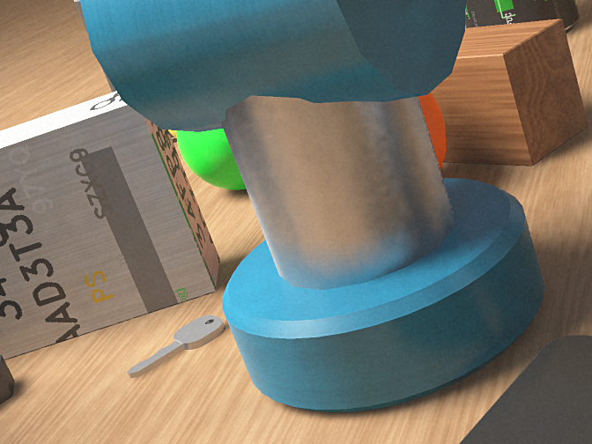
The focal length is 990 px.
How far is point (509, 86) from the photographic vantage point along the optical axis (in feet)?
1.46

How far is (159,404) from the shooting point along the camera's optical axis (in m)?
0.37

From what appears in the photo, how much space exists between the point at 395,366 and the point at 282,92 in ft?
0.29

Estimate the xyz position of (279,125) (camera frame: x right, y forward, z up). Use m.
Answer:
(-0.005, 0.303, 0.029)

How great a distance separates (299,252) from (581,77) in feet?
0.97

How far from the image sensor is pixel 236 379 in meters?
0.36

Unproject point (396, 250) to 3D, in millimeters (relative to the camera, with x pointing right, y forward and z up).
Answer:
(32, 317, -9)

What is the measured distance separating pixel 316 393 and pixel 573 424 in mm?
86

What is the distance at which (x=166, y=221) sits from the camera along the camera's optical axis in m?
0.43

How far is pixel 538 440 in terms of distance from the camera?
0.850 feet

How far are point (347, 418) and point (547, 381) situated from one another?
6.7 centimetres

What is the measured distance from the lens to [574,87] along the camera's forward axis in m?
0.47

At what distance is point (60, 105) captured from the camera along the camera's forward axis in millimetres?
1068

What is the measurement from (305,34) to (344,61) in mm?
13

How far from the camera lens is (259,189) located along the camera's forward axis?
1.056 feet

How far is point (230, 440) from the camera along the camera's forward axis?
328mm

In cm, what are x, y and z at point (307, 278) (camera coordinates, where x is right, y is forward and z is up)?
(0.4, 32.8, -1.9)

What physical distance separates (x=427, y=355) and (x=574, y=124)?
0.21 metres
